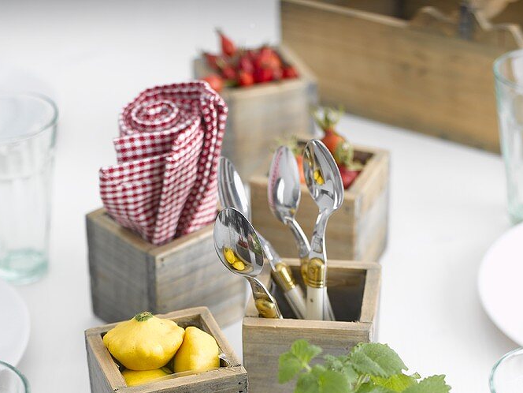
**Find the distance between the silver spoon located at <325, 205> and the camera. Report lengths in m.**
1.066

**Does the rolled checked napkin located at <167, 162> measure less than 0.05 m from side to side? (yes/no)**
No

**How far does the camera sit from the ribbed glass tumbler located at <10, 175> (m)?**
1.203

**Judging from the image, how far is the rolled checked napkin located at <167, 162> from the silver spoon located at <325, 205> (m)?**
0.107

